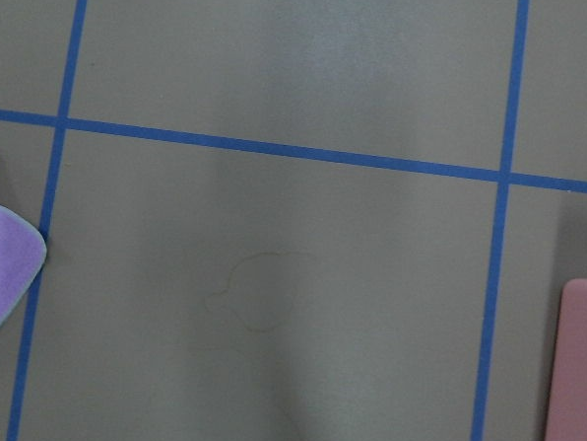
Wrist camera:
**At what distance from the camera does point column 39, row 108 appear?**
0.43 meters

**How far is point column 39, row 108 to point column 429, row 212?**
0.37 meters

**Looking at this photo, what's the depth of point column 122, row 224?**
0.42 meters

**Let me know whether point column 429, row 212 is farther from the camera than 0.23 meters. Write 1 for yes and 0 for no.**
1

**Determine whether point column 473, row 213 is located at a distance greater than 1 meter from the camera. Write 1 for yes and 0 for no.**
0

